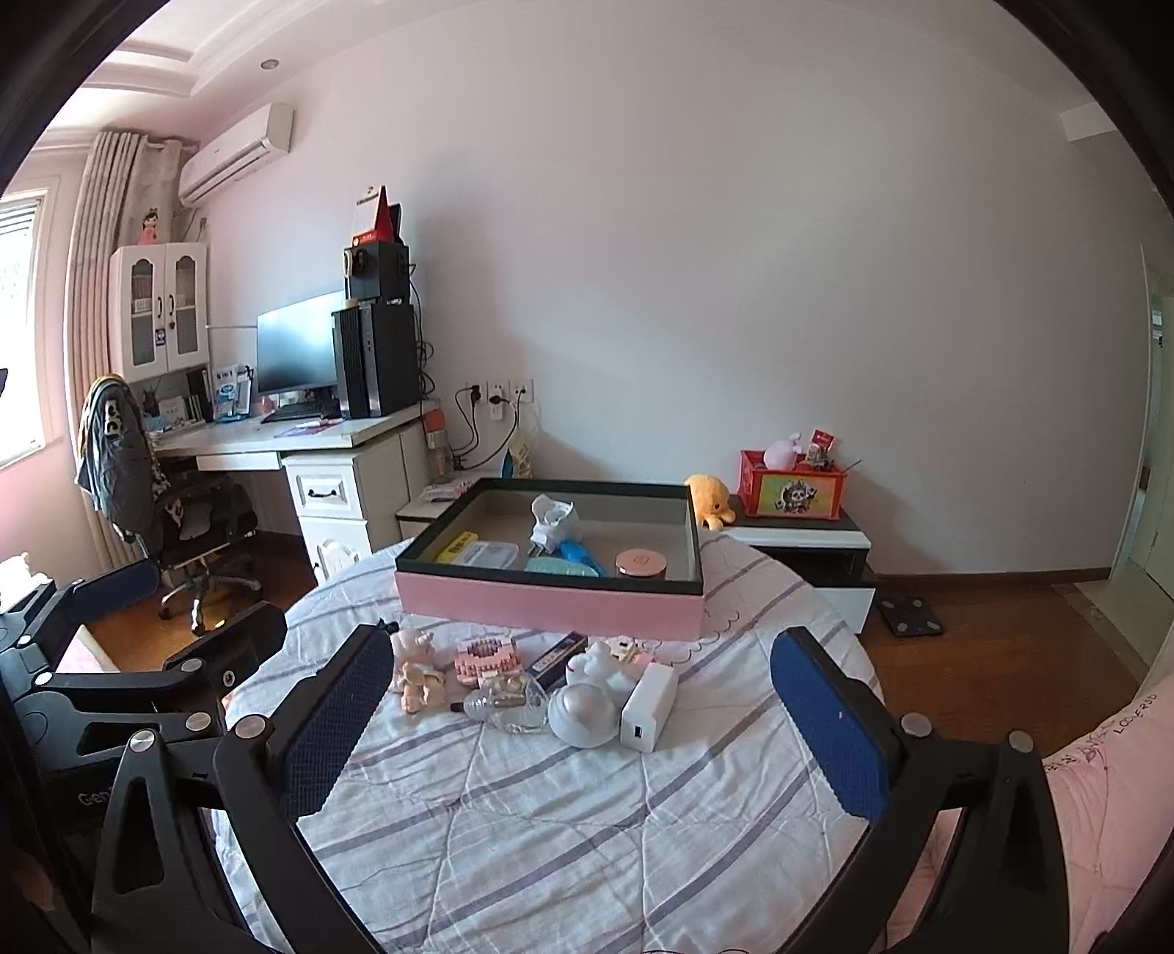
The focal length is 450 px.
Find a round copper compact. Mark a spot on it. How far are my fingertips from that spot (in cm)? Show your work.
Where the fingertips would meet: pixel (582, 627), depth ≈ 12.9 cm
Round copper compact: pixel (640, 563), depth ≈ 38.4 cm
Forward = object depth - fingertip depth = 38.4 - 12.9 = 25.5 cm
Right of the fingertips ≈ 5.2 cm
Down from the fingertips ≈ 1.5 cm
Total distance = √(forward² + right² + down²) = √(25.5² + 5.2² + 1.5²) = 26.1 cm
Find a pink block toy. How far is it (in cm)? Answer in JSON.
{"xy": [483, 657], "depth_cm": 32.9}
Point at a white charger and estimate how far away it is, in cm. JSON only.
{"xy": [650, 706], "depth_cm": 25.5}
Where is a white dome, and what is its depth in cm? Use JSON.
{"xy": [582, 716], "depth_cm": 25.3}
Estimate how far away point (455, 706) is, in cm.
29.2
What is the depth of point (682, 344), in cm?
139.1
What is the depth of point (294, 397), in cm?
165.1
